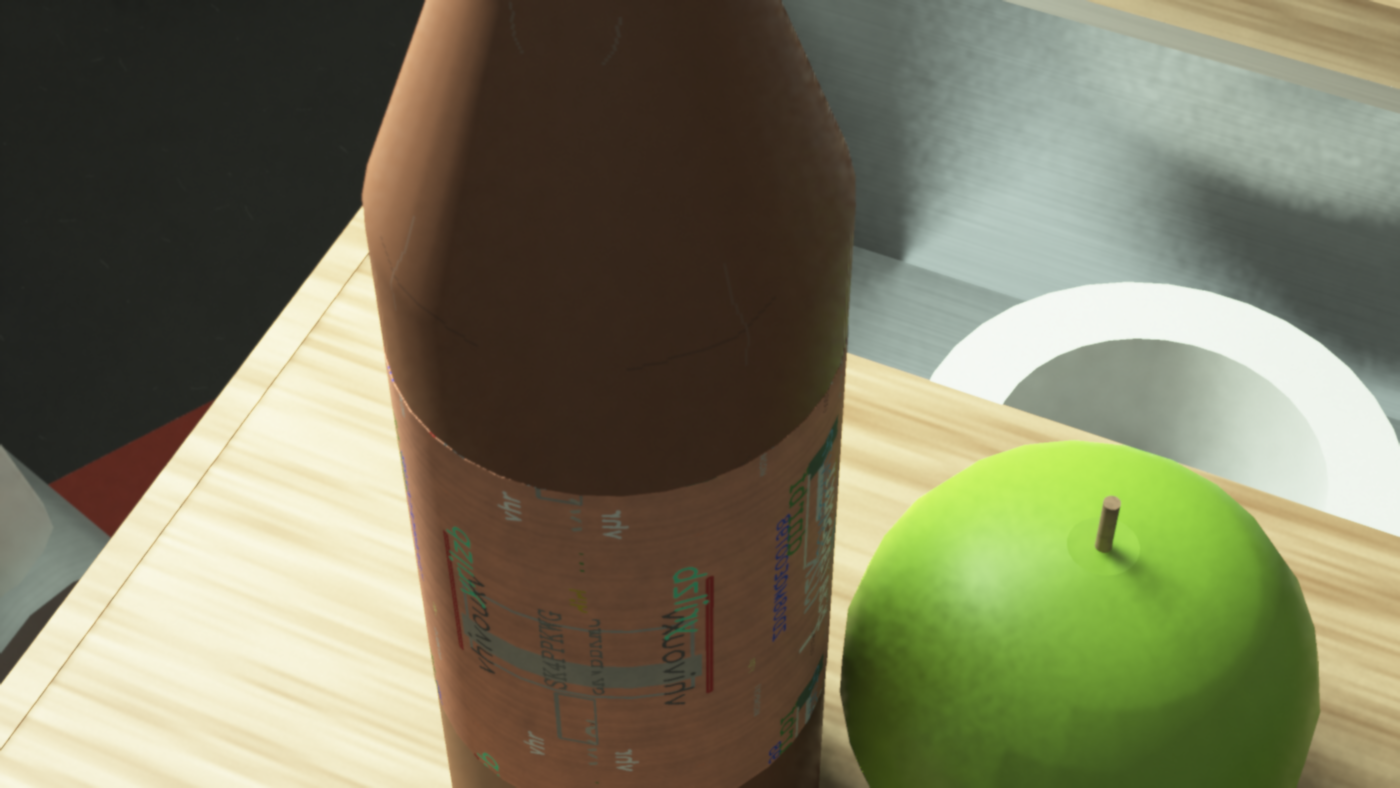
In this photo, of pixel (158, 524) and pixel (1332, 441), the more distant one is pixel (1332, 441).
Out of pixel (618, 33) and pixel (890, 182), closest to the camera is pixel (618, 33).
Seen from the camera, pixel (1123, 211) lies at a depth of 610 millimeters.
From pixel (1332, 441) to pixel (1123, 211) it is 87 millimeters.
